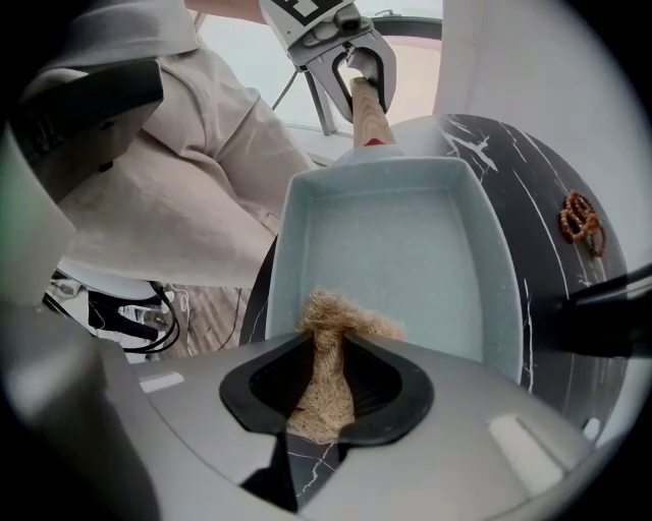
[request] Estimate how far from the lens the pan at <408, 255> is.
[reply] Estimated at 4.6 inches.
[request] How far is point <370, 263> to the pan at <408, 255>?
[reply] Approximately 1.2 inches.
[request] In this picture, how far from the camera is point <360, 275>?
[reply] It's about 4.8 inches away.
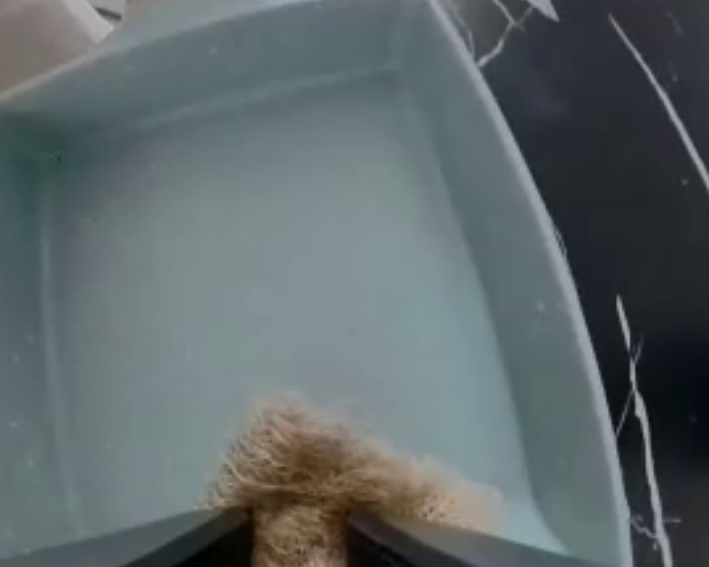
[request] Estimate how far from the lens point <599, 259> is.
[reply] Estimated at 5.5 inches.
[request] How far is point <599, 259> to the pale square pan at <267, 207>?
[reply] Approximately 4.8 inches.
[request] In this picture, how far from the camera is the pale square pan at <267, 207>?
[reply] It's about 5.2 inches away.
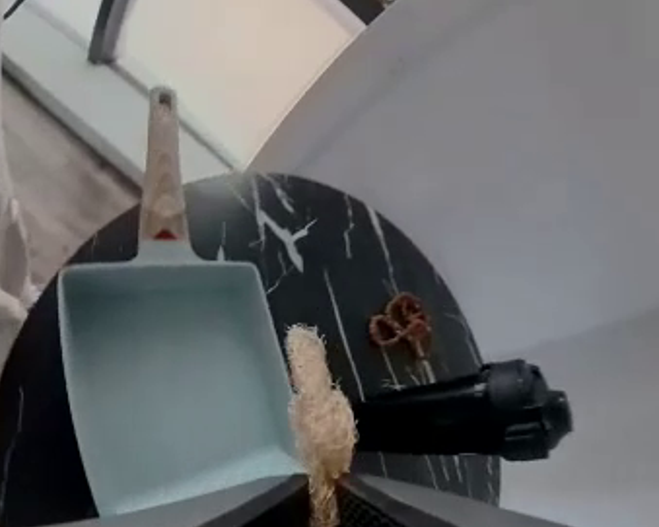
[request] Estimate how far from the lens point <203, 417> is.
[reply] Estimated at 8.0 inches.
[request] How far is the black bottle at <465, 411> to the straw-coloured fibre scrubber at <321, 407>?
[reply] Approximately 6.9 inches.
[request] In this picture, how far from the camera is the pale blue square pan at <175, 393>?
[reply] It's about 7.8 inches away.
